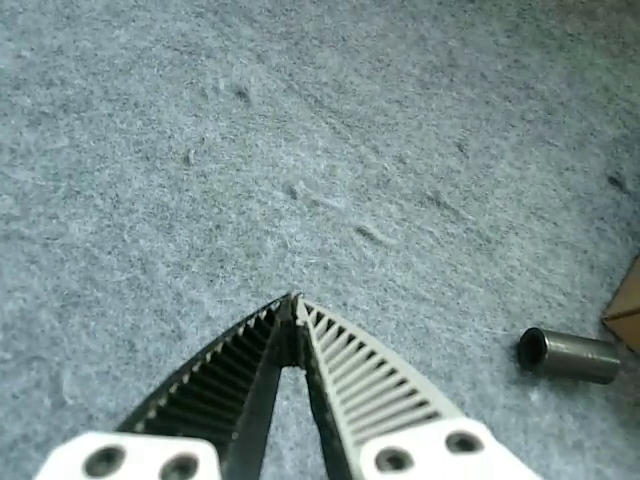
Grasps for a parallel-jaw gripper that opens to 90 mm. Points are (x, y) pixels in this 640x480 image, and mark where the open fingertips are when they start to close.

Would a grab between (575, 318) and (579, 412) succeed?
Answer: Yes

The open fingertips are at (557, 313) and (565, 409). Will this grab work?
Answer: Yes

